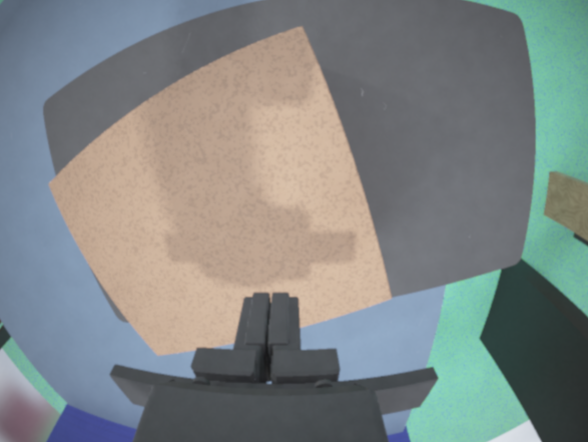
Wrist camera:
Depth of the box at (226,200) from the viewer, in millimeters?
I'd estimate 145 millimeters.
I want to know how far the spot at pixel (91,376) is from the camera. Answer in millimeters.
About 384 millimeters.
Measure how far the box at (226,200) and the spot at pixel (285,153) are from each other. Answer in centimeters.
That's roughly 4.3 centimeters.
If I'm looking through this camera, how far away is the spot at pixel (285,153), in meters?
Depth: 0.135 meters.
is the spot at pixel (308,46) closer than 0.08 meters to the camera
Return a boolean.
False
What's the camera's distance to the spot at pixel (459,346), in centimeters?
It's 120.1 centimeters away.
